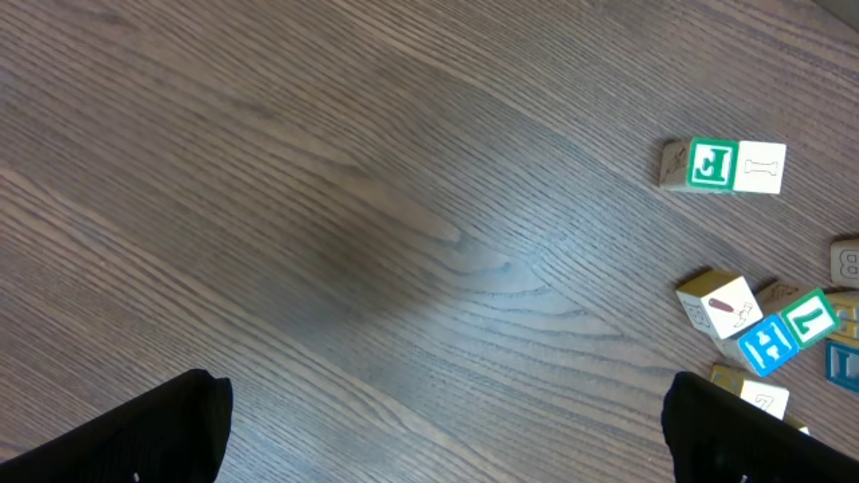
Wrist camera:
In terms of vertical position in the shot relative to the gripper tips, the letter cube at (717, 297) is further up.
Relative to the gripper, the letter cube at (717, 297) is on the right.
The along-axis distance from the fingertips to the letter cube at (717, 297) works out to 0.16 metres.
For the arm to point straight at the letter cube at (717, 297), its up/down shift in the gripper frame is 0.08 metres down.
